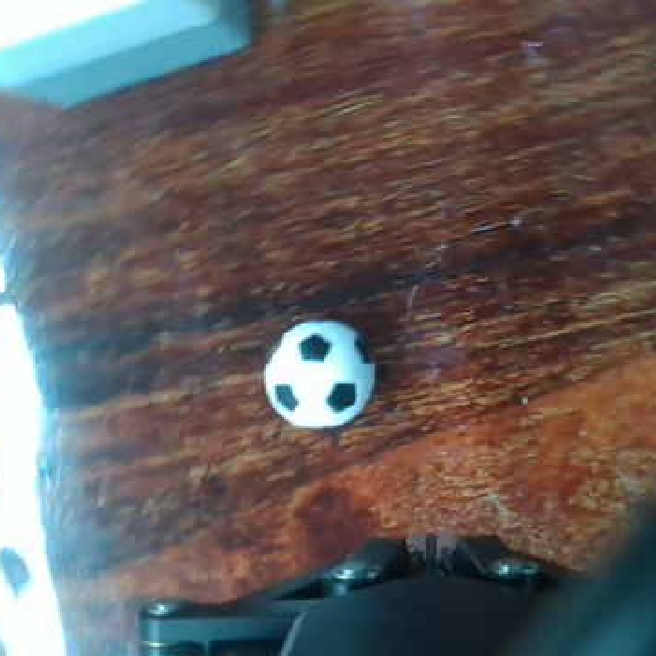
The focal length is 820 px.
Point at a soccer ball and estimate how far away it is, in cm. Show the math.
Pixel: (321, 370)
Opposite edges: (265, 374), (374, 374)
Span in pixels = 374 - 265 = 109 px
Real span ≈ 3.5 cm
Distance from the camera = focal length * real span / span in pixels = 820 * 3.5 / 109 = 26.3 cm
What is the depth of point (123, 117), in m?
0.282
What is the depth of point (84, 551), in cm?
29.9
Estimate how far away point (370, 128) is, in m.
0.282
